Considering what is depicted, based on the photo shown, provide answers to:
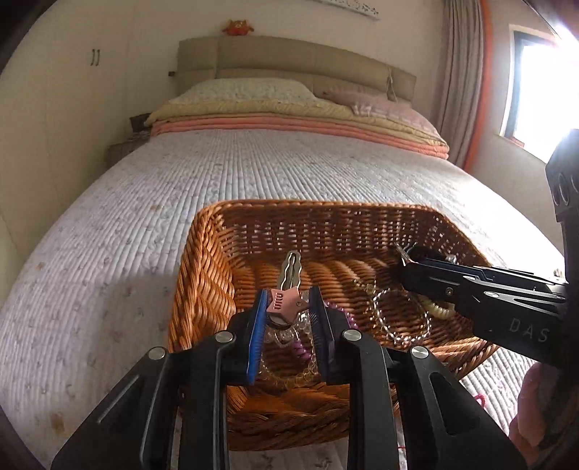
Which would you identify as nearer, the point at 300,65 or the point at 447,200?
the point at 447,200

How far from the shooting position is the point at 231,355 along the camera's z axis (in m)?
0.071

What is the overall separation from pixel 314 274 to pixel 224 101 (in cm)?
94.6

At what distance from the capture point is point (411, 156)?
3.026 feet

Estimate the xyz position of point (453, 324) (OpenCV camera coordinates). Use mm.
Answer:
(162, 84, 164)

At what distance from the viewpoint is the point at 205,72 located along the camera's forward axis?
1.094 meters

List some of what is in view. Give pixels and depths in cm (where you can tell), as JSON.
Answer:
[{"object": "wicker basket", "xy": [202, 289], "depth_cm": 12.8}, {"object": "clear beaded bracelet", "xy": [398, 314]}, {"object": "bed", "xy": [144, 217], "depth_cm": 27.2}]

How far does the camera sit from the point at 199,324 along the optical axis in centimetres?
10.8

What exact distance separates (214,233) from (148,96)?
5.935ft

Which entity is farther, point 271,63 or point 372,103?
point 271,63

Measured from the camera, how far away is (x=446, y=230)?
0.225 meters

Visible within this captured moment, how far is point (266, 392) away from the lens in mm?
115

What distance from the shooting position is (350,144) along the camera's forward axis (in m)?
0.829

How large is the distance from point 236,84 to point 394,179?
887mm

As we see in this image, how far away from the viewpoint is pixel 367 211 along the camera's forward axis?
22.4 cm

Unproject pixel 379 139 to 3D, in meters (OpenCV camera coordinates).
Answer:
(0.469, -0.519, 1.013)

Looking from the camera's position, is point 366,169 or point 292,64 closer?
point 366,169

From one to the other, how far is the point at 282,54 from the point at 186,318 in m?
1.650
